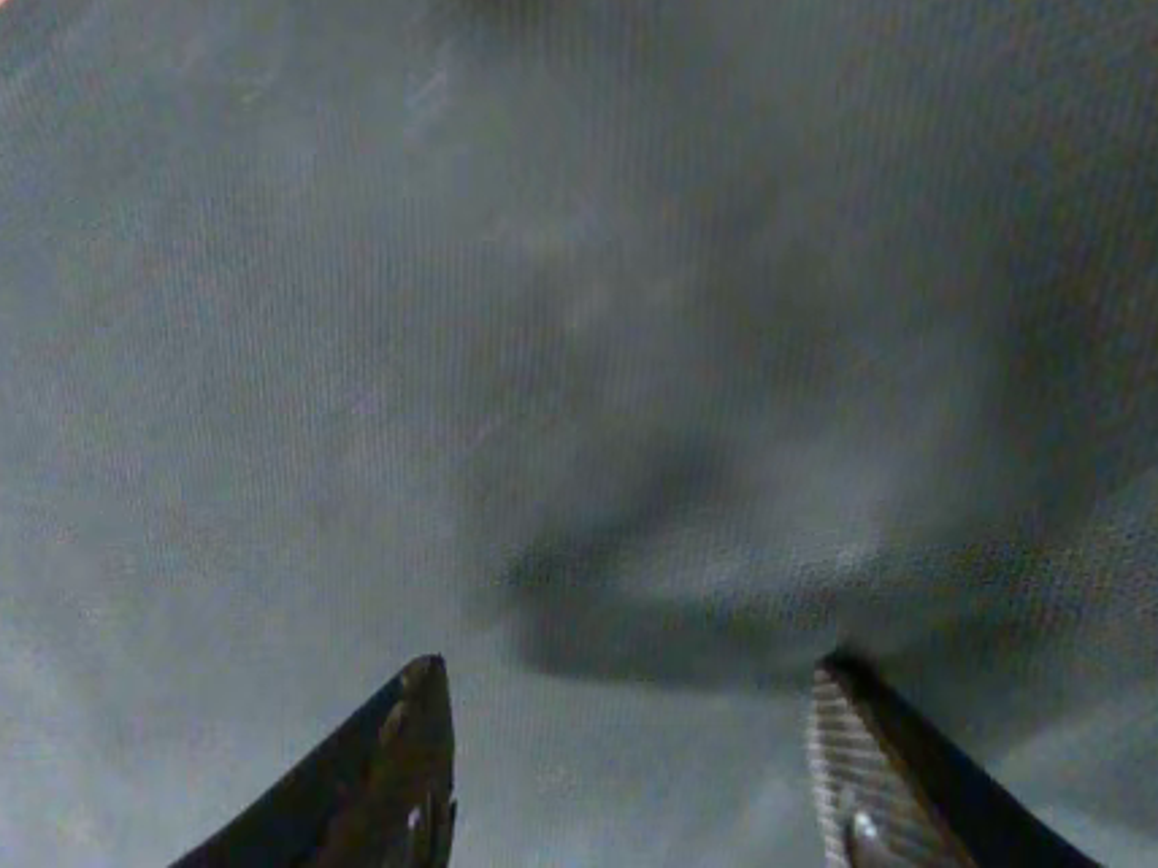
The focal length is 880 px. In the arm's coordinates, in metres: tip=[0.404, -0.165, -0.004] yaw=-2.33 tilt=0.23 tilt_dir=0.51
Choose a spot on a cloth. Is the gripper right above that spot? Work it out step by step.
Cloth: pixel (618, 304)
Spot straight below the gripper: (668, 654)
Offset right in the picture: about -0.005 m
Offset up in the picture: about 0.042 m
Picture right, in the arm's axes = (cos(yaw), sin(yaw)) = (cos(-2.33), sin(-2.33)) = (-0.688, -0.725)
Picture up, in the arm's axes = (-sin(yaw), cos(yaw)) = (0.725, -0.688)
Move = offset right * picture right + offset up * picture up = -0.005 * (-0.688, -0.725) + 0.042 * (0.725, -0.688) = (0.034, -0.025) m
New position = tip + move = (0.404, -0.165) + (0.034, -0.025) = (0.438, -0.190) m
Length of the move = sqrt(0.034^2 + (-0.025)^2) = 0.042 m
Lined up (within 0.02 m)? 0.042 >= 0.02, so no
